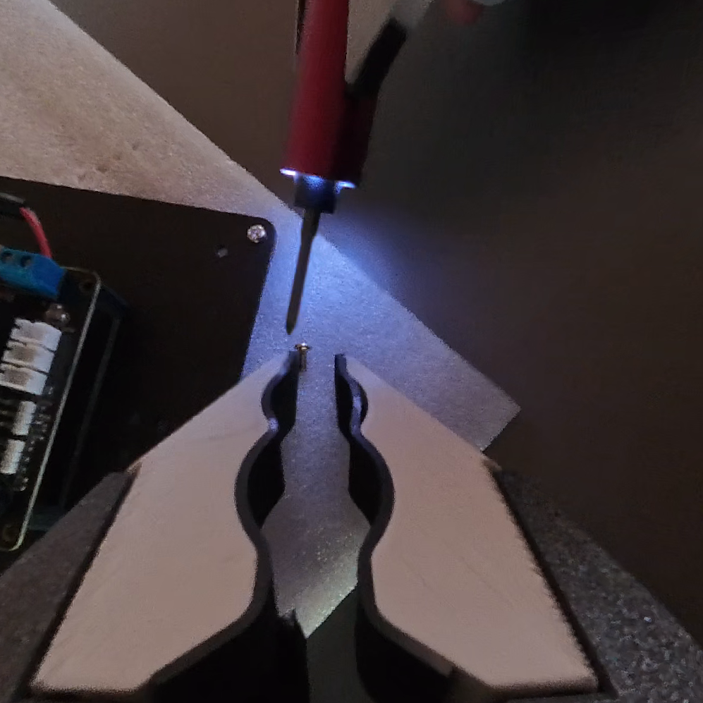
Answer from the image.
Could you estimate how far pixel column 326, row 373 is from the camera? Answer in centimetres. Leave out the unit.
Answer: 15.7
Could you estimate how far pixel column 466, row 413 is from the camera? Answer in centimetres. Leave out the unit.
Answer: 15.1
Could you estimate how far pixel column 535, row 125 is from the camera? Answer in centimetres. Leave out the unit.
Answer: 18.0
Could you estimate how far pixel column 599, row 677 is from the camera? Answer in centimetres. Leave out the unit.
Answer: 6.2
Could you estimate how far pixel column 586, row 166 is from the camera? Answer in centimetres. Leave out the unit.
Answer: 17.4
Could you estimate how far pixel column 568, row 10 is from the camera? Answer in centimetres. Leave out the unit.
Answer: 19.2
